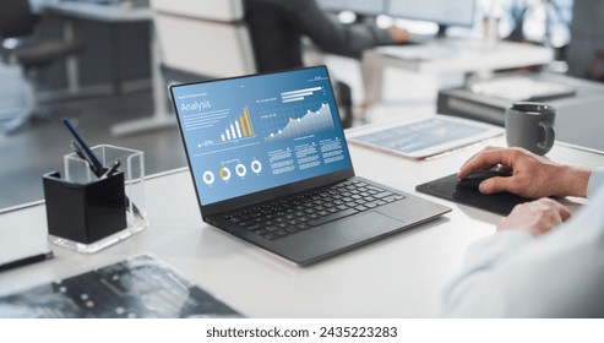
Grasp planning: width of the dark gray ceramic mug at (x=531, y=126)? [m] Approximately 0.09m
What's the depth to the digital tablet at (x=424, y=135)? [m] Approximately 1.90m
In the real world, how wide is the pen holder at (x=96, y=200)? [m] Approximately 0.13m
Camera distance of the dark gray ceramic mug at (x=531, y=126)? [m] Approximately 1.76m
